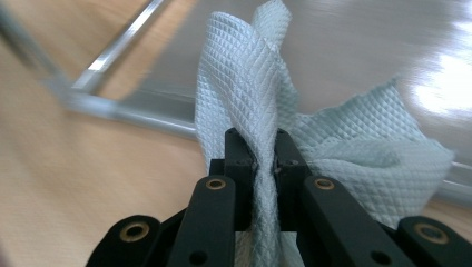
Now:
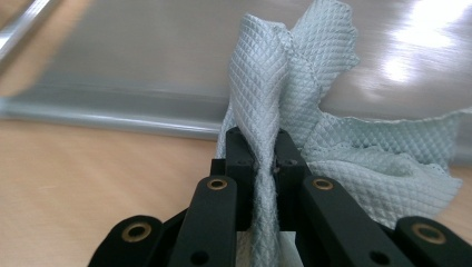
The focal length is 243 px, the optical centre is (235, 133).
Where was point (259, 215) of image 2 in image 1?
moved
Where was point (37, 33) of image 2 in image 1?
[139, 43]
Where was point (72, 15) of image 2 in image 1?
[169, 27]
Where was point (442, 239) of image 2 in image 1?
on the gripper
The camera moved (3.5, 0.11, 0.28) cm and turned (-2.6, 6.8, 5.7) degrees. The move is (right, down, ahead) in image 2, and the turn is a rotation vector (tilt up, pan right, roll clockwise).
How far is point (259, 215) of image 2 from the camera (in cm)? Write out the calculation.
In image 1: it moved, so can't triangulate
Estimated depth ~ 7.8 cm
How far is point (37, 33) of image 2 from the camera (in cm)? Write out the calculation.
In image 1: (139, 43)
Lens distortion: small
With the camera's turn undone = (139, 43) rotated by (2.6, -6.8, -5.7) degrees = (92, 37)
Disparity in x = 92 - 37 = 55 px
Pixels from centre = 92 - 235 = -143 px
Depth = (focal length * move right - pixels from centre * move ahead) / disparity = (243 * 3.5 - (-143) * 0.28) / 55 = (850.5 - (-40.04)) / 55 = 890.54 / 55 = 16.2 cm
